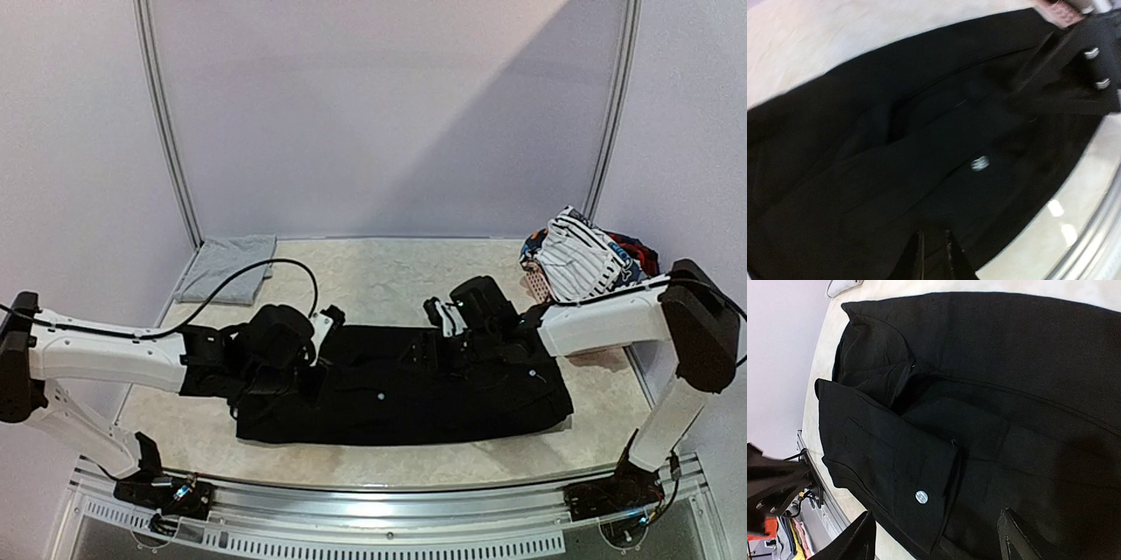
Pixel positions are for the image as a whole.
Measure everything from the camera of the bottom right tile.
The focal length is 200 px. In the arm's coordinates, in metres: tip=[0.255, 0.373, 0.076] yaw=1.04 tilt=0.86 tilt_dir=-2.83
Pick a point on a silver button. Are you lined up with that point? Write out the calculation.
Silver button: at (921, 496)
Where the gripper would land, going straight down: (986, 496)
Gap right in the picture ≈ -0.058 m
Gap up in the picture ≈ -0.008 m
Picture right, in the arm's axes = (cos(yaw), sin(yaw)) = (cos(1.04), sin(1.04)) = (0.506, 0.862)
Picture up, in the arm's axes = (-sin(yaw), cos(yaw)) = (-0.862, 0.506)
Move = gap right * picture right + gap up * picture up = -0.058 * (0.506, 0.862) + (-0.008) * (-0.862, 0.506) = (-0.022, -0.054) m
Goal = tip + move = (0.255, 0.373) + (-0.022, -0.054) = (0.233, 0.319) m
Distance to move = sqrt((-0.022)^2 + (-0.054)^2) = 0.058 m
Lined up (within 0.02 m)? 0.058 >= 0.02, so no
